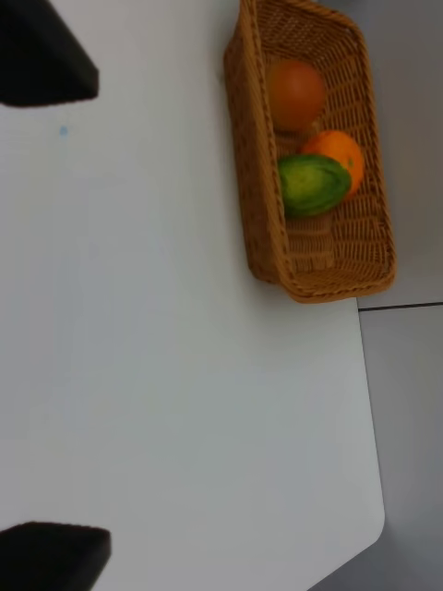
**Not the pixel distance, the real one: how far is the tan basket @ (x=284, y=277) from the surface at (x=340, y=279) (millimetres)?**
119 millimeters.

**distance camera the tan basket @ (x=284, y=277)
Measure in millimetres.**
498 millimeters.

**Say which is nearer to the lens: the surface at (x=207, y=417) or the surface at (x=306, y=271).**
The surface at (x=207, y=417).

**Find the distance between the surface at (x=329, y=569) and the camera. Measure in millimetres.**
598 millimeters.

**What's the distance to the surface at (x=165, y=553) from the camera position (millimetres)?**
454 millimeters.

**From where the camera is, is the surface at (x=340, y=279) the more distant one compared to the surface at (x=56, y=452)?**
Yep.

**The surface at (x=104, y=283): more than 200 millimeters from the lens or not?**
Yep.

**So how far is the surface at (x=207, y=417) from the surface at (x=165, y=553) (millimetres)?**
114 millimeters.

